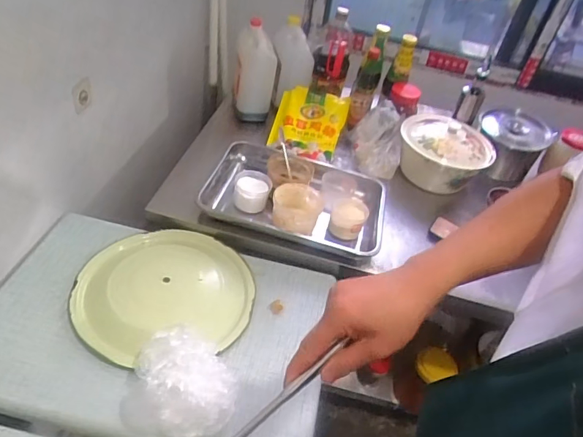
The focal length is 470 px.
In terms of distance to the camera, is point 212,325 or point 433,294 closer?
point 433,294

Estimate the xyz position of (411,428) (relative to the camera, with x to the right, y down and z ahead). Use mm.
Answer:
(363, 637, 1425)

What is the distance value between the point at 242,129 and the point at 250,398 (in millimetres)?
679

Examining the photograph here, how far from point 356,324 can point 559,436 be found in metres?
0.191

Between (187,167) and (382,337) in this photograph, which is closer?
(382,337)

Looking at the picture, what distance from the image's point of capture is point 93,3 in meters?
1.078

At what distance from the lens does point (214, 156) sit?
1083 millimetres

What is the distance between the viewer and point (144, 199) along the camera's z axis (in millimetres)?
1274

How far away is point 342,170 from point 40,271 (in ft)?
2.127

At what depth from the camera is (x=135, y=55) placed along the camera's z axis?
119.7 cm

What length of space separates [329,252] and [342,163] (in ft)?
0.994

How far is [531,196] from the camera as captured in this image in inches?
17.32

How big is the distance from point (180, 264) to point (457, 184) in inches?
27.54

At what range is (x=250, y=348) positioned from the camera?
788 millimetres

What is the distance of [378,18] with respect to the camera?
166.6 cm

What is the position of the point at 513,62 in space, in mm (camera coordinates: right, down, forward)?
(714, -501, 1513)

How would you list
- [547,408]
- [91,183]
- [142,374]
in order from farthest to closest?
[91,183] > [142,374] > [547,408]

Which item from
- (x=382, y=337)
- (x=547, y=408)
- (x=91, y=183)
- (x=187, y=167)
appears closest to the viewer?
(x=547, y=408)

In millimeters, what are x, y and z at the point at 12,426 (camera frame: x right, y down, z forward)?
(-398, 297, 672)

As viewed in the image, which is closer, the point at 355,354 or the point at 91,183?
the point at 355,354

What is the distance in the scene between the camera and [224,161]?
3.495ft

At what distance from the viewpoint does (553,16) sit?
54.15 inches

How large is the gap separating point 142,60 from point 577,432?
1248 millimetres
